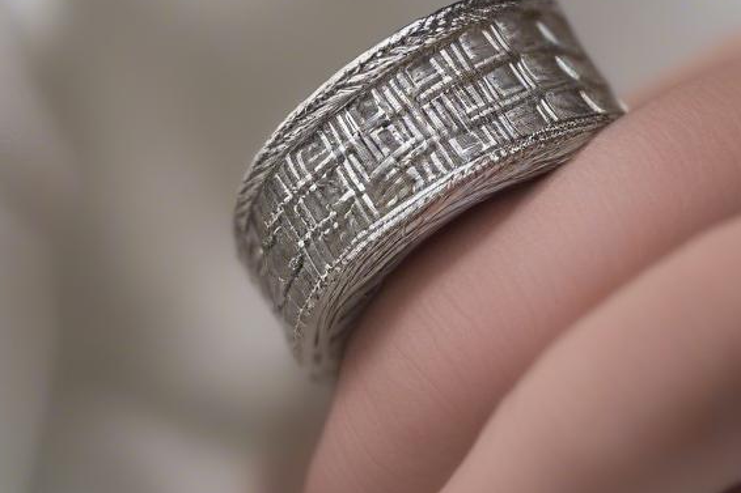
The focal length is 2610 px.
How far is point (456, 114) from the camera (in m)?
0.140
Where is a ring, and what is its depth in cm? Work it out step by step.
Pixel: (409, 153)
Edge pixels: (255, 283), (566, 20)
Size in the image = sqrt((566 - 255)^2 + (283 - 20)^2) = 407 px
Physical size: about 2.2 cm
Distance from the camera = focal length * physical size / size in the image = 2610 * 2.2 / 407 = 14.1 cm
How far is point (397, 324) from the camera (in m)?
0.138
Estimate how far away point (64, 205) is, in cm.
15.5
